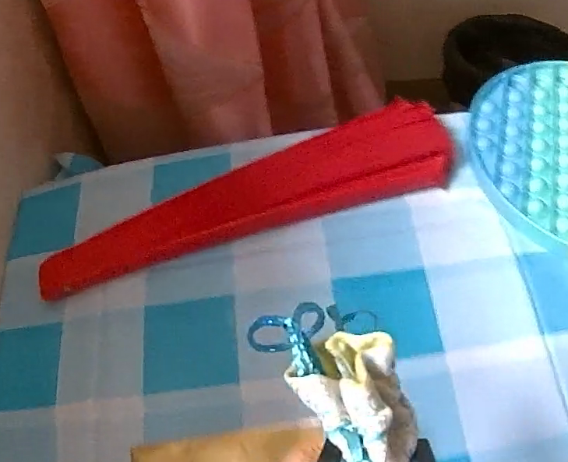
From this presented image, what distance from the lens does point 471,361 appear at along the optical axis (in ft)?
0.959

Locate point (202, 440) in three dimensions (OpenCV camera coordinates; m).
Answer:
(-0.035, 0.083, 0.224)

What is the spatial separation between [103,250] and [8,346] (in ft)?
0.288

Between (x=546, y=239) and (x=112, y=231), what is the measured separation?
0.886 ft

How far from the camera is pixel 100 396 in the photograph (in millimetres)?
309

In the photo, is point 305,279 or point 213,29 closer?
point 305,279

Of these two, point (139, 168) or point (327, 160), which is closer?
point (327, 160)

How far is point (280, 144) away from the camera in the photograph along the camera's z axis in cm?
40.3

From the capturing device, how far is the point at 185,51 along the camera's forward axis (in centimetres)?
42.2

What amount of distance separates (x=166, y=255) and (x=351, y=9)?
2.453 ft

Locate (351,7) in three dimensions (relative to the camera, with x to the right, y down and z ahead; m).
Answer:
(0.103, -0.388, 0.949)

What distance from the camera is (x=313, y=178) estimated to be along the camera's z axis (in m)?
0.359

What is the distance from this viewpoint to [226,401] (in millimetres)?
298

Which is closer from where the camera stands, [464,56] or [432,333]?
[432,333]

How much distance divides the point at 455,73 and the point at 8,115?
75.8 cm

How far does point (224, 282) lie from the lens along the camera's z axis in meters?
0.344

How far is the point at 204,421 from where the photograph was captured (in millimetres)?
293
